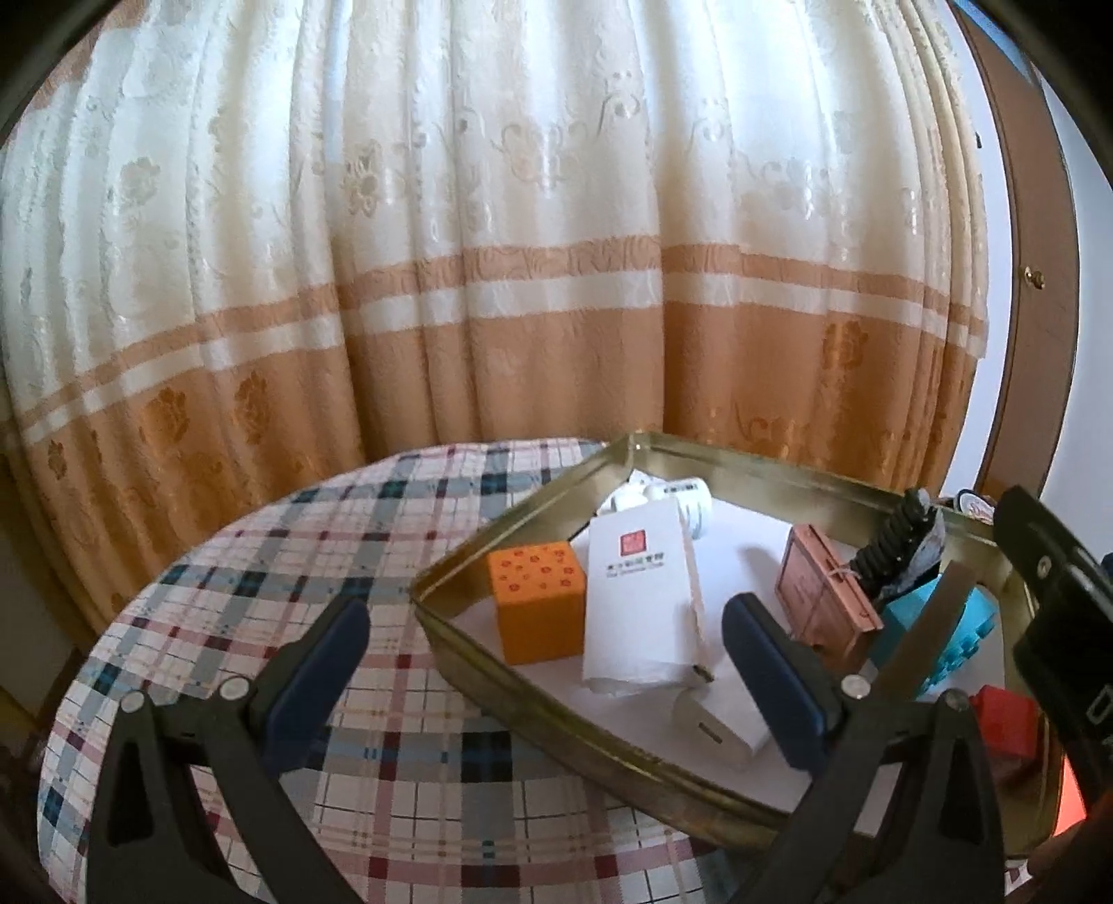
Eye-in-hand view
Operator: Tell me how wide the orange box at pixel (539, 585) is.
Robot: 3.6cm.
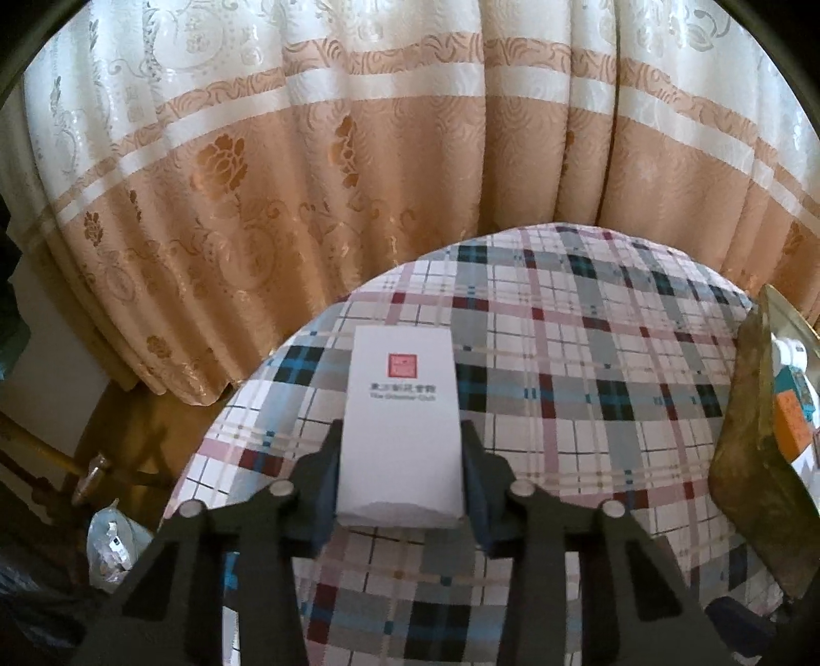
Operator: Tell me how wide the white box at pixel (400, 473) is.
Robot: 3.9cm.
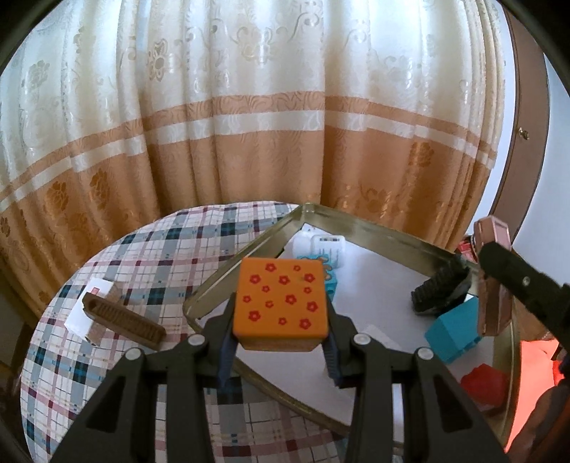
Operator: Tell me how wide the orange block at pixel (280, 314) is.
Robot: 3.9cm.
